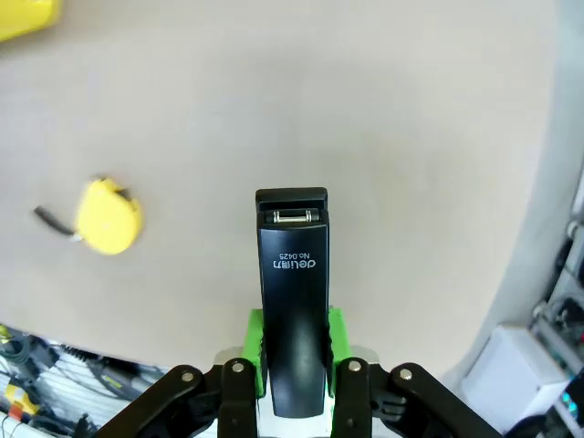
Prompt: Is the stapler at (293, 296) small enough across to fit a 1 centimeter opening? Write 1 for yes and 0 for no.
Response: 0

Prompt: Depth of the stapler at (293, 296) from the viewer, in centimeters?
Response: 12.0 centimeters

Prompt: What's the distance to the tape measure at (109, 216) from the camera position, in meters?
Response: 0.256 meters

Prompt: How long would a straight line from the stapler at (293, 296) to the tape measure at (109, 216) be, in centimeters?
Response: 21.1 centimeters

